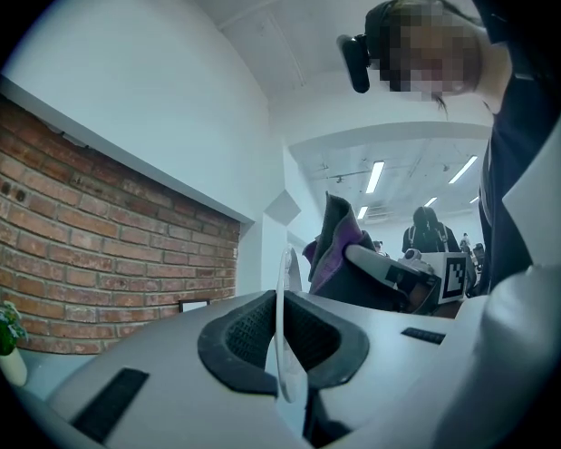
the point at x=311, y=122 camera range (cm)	111.3
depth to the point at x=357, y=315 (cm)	6.6
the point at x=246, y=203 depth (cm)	83.6
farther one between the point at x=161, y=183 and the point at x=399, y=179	point at x=399, y=179
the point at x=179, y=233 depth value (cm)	54.8
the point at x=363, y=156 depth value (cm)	242.9
